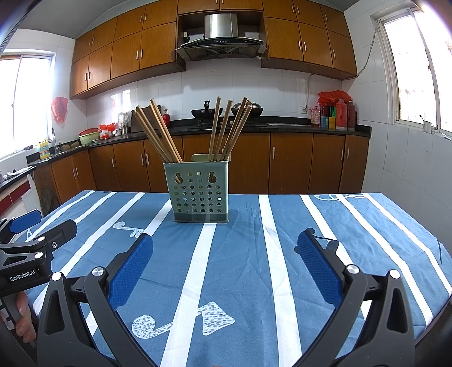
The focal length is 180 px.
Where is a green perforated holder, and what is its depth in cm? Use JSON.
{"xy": [197, 184], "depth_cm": 35.9}
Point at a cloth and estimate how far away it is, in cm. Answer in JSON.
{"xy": [220, 294], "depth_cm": 21.4}
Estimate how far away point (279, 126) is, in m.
1.539
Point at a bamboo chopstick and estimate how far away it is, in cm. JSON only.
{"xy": [243, 101], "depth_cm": 27.1}
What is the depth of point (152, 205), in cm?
47.4
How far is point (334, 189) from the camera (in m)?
1.597
